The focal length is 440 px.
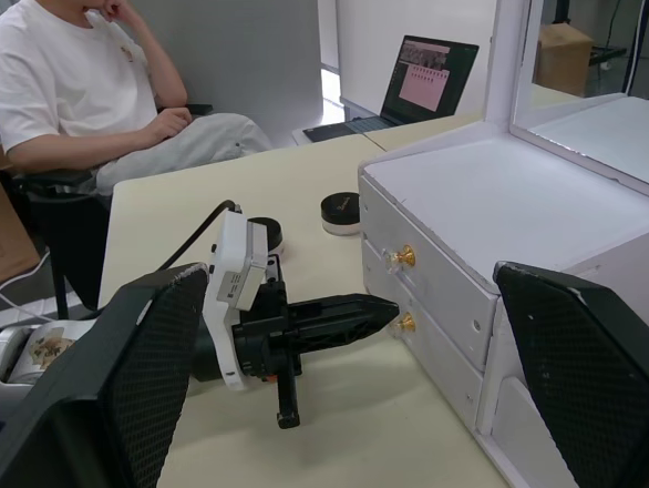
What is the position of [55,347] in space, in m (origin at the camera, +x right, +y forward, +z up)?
(-0.173, 0.274, -0.067)

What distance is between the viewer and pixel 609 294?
77 millimetres

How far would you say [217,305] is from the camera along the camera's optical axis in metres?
0.226

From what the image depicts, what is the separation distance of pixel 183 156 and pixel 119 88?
0.245 metres

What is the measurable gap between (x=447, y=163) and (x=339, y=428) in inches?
7.41

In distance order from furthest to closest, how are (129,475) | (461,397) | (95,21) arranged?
(95,21)
(461,397)
(129,475)

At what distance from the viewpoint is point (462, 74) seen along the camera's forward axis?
0.998m

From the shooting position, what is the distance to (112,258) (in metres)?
0.453

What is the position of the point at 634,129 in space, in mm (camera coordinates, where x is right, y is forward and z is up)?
(205, 288, 76)

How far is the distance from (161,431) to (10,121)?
107.0 cm

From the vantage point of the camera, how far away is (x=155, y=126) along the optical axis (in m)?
1.035

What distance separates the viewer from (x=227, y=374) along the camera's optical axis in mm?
250

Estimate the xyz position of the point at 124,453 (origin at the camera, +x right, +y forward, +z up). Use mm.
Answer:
(-29, 62, -30)

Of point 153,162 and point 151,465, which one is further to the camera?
point 153,162

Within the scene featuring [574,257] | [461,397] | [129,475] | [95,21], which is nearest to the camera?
[129,475]

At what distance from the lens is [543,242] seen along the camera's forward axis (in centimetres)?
21.5

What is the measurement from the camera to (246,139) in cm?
107.9

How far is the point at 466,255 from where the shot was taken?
0.704 ft

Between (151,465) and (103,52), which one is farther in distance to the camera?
(103,52)

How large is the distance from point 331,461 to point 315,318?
0.085 meters

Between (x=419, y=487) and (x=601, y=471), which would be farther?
(x=419, y=487)

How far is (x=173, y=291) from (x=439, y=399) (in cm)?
25.1

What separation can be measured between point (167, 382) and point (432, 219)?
0.631 feet
